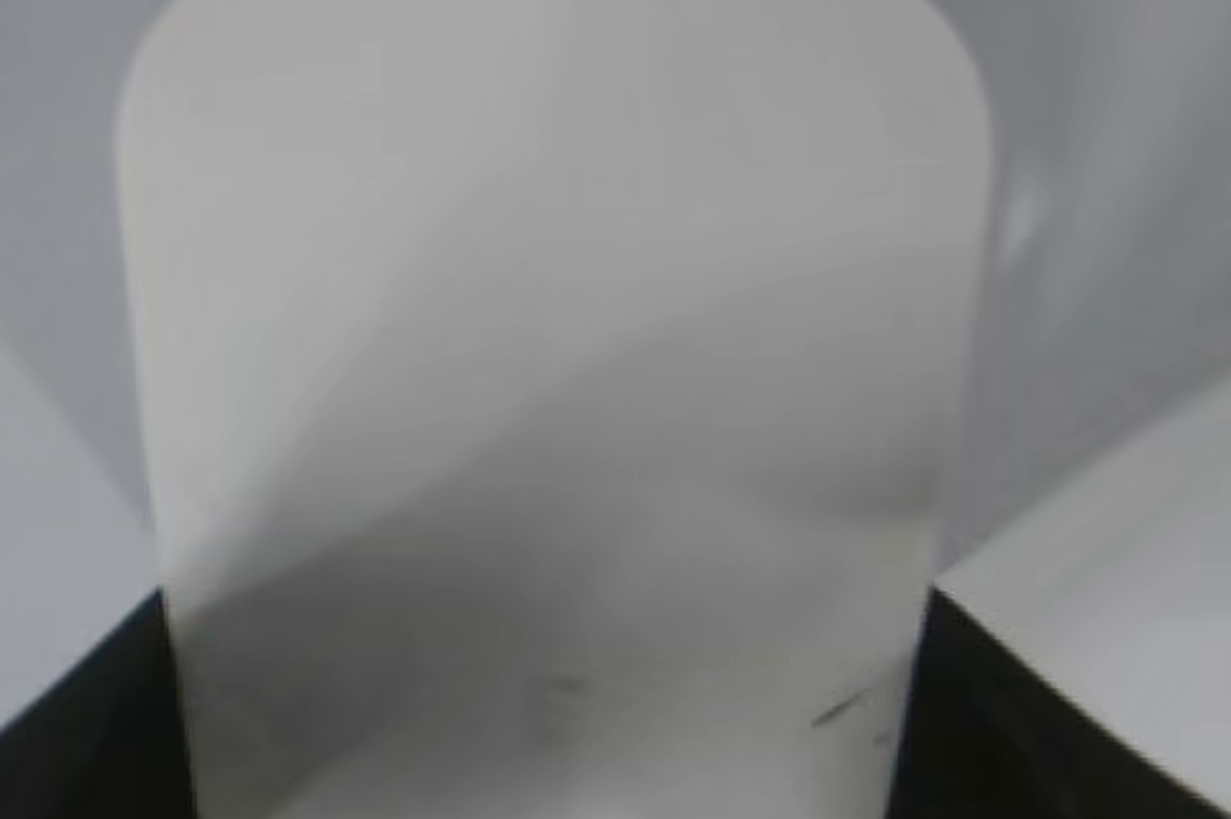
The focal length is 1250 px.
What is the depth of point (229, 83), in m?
0.08
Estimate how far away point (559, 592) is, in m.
0.10
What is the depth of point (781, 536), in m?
0.10
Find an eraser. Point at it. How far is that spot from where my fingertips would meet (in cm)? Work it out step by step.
Where the fingertips would meet: at (538, 658), depth ≈ 12.1 cm
Eraser: at (546, 339), depth ≈ 8.9 cm
Ahead = object depth − fingertip depth = 8.9 − 12.1 = -3.2 cm
Right of the fingertips ≈ 0.1 cm
Down from the fingertips ≈ -2.9 cm
Distance = √(ahead² + right² + down²) = √((-3.2)² + 0.1² + (-2.9)²) = 4.3 cm
